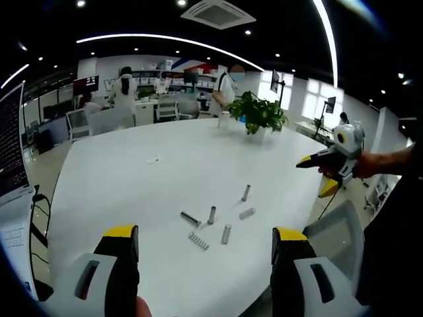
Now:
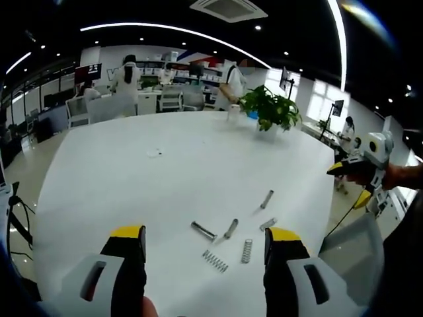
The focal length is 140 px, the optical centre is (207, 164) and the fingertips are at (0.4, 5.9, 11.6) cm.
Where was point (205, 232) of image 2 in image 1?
[192, 219]
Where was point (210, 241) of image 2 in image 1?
[196, 226]
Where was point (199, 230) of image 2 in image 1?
[186, 218]
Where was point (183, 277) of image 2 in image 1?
[172, 254]
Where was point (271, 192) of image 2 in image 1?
[248, 186]
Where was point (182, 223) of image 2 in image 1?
[173, 213]
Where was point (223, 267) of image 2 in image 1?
[204, 246]
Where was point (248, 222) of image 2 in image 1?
[229, 211]
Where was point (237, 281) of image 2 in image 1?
[217, 258]
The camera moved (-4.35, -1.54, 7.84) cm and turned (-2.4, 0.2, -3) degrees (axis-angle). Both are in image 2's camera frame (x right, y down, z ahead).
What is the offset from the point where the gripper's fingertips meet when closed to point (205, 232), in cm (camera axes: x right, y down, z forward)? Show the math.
Match in image 1: (192, 219)
Lens distortion: too large to triangulate
Estimated depth: about 26.3 cm
Right of the camera: about -0.4 cm
Down from the camera: about 13.8 cm
Offset = (right, down, depth) - fingertips = (-0.4, 13.8, 26.3) - (0.4, 5.9, 11.6) = (-0.8, 7.9, 14.7) cm
Is that point where the fingertips would close? no
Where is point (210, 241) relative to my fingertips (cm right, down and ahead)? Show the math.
Match in image 1: (196, 226)
Lens distortion: too large to triangulate
Estimated depth: about 24.8 cm
Right of the camera: about 0.5 cm
Down from the camera: about 15.2 cm
Offset = (right, down, depth) - fingertips = (0.5, 15.2, 24.8) - (0.4, 5.9, 11.6) = (0.1, 9.3, 13.2) cm
Is that point where the fingertips would close? no
